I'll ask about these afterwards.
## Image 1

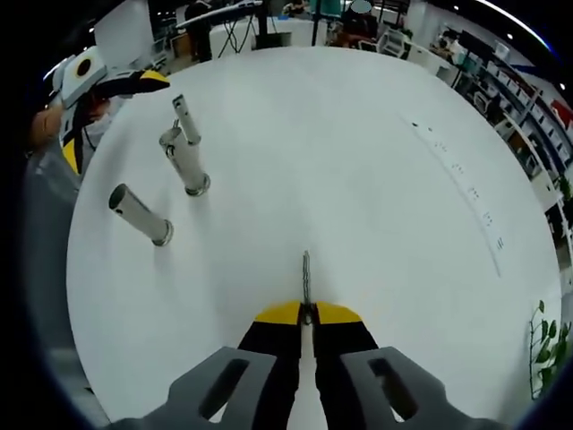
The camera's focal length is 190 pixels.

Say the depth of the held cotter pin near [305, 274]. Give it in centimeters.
14.0
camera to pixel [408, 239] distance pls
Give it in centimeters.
15.6
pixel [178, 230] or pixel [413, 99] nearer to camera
pixel [178, 230]
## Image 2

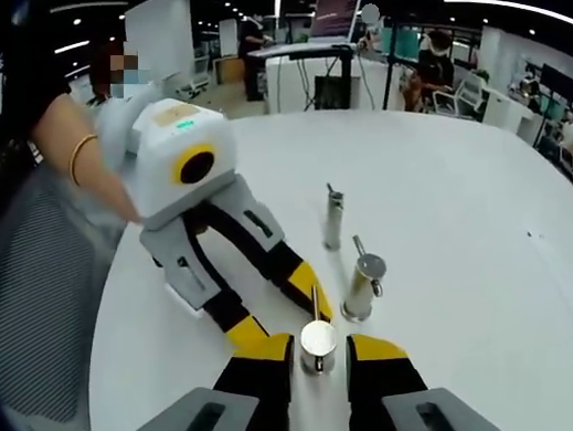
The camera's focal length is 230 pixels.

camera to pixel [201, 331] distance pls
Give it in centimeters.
17.2
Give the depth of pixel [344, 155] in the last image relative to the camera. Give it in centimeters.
36.2
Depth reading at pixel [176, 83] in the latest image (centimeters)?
298.6
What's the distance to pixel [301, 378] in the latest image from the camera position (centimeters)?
13.9
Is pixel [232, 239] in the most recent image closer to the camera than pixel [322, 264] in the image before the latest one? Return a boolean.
false
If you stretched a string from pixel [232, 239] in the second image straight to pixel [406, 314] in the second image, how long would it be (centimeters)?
15.6
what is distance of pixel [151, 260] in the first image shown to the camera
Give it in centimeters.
13.5
